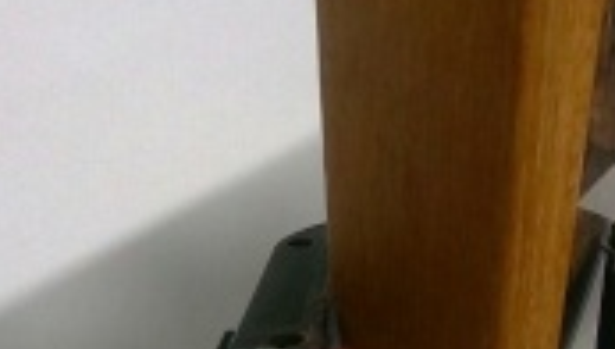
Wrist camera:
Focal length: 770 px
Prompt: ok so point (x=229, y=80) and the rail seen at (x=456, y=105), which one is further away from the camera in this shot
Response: point (x=229, y=80)

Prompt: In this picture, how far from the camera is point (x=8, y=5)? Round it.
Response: ~28 cm

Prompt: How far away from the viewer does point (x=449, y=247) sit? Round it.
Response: ~7 cm

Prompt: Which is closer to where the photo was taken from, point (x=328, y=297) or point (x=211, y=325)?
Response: point (x=328, y=297)

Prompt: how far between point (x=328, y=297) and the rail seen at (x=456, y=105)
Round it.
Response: ~3 cm

